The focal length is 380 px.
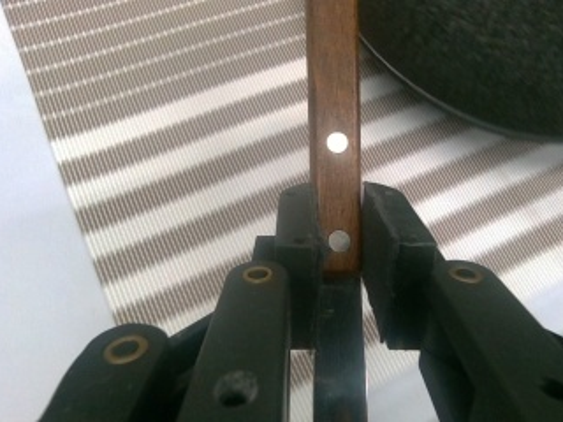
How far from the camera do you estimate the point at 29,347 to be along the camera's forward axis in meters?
0.148

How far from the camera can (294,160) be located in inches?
6.93

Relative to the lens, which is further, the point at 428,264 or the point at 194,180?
the point at 194,180

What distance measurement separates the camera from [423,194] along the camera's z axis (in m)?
0.176

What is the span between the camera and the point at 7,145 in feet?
0.555

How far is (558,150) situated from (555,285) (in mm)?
71

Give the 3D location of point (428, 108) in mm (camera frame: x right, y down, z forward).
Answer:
(74, -52, 189)

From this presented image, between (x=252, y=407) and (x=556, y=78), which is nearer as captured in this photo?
(x=252, y=407)

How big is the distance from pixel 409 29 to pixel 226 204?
0.412ft

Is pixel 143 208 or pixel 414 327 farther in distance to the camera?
pixel 143 208

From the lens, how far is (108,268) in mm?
158

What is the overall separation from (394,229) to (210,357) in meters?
0.044

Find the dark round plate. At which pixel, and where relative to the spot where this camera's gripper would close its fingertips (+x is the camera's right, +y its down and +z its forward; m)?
[533,60], offset (0.113, -0.079, 0.076)

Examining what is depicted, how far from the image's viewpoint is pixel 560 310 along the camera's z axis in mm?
166

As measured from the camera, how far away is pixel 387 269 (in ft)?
0.252

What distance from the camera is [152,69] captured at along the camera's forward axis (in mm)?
184

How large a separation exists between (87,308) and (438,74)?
0.598ft

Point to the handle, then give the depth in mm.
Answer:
(333, 106), 95 mm

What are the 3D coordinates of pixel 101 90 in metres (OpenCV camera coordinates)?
(-0.083, -0.056, 0.179)
